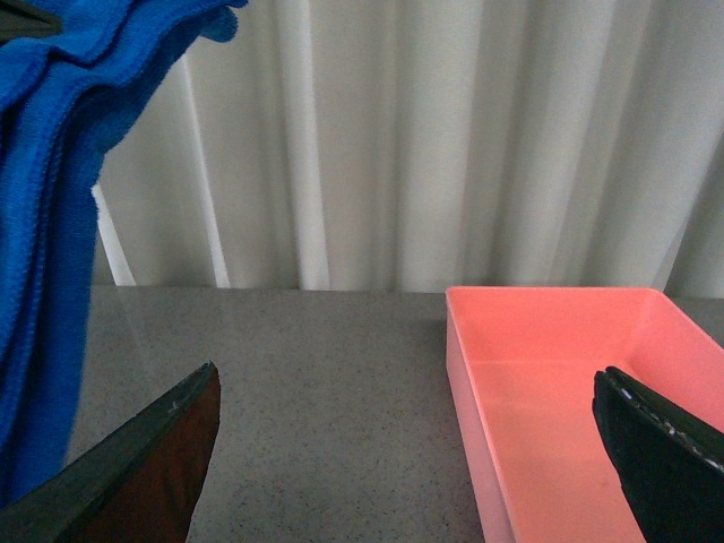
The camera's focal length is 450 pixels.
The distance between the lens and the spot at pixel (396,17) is 54.5 cm.
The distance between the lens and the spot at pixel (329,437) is 46.2 cm.
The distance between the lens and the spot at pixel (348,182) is 63.5 cm.
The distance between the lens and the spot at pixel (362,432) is 46.7 cm.
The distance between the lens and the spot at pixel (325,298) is 69.9 cm.
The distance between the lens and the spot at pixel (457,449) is 44.6 cm.
